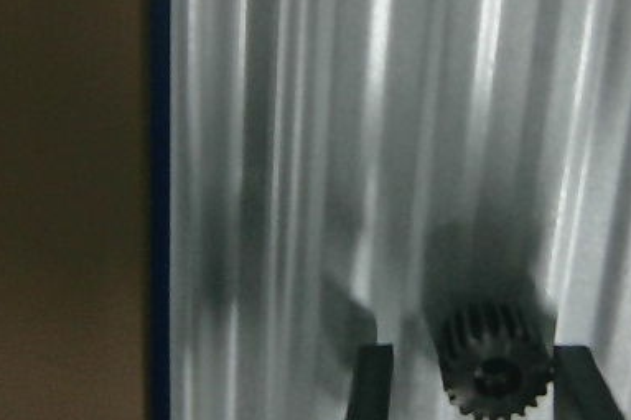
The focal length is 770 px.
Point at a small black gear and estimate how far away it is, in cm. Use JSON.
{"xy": [496, 364], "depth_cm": 15.2}
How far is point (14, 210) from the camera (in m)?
0.150
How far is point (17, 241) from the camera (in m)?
0.152
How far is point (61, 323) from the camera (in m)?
0.157
